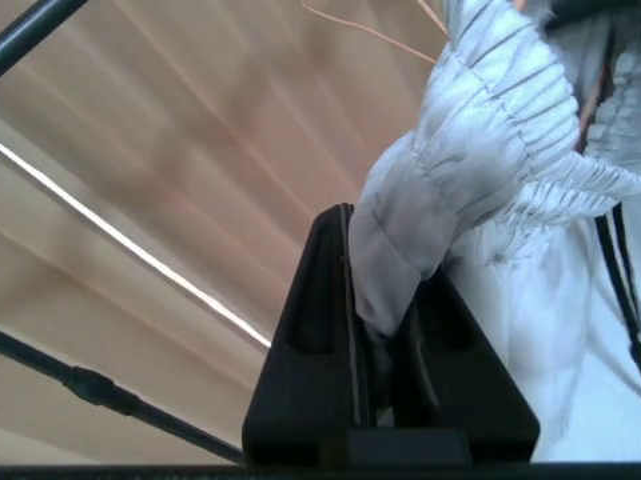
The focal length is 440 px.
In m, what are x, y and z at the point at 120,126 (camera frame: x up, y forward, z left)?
(0.179, 0.689, 0.312)

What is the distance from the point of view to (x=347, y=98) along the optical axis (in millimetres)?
865

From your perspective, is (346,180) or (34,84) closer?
(34,84)

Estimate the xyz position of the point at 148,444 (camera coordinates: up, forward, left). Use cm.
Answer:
(-45.8, 97.7, 38.2)

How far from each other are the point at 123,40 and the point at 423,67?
0.59 m

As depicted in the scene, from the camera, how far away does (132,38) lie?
25.35 inches

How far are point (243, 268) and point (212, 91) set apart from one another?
0.36 meters

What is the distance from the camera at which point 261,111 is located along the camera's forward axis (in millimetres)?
789

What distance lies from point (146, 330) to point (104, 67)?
1.608 feet

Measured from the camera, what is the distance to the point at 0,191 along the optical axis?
0.64 metres

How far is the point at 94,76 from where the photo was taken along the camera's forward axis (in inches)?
25.31

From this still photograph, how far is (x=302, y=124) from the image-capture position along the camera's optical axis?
33.22 inches

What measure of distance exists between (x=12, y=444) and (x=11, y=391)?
117mm

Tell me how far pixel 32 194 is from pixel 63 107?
0.14 m

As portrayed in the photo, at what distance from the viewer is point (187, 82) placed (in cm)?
70.8

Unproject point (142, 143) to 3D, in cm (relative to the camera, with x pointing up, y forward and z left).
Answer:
(15.8, 71.6, 29.0)

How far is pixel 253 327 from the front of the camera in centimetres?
99.9

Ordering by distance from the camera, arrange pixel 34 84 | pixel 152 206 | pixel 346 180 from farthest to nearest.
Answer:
1. pixel 346 180
2. pixel 152 206
3. pixel 34 84

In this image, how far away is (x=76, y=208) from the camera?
709 mm

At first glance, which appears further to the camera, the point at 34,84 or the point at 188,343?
the point at 188,343

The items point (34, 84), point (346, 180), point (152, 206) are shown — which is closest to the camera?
point (34, 84)

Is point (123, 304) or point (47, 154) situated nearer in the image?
point (47, 154)

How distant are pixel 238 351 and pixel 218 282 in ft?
0.64
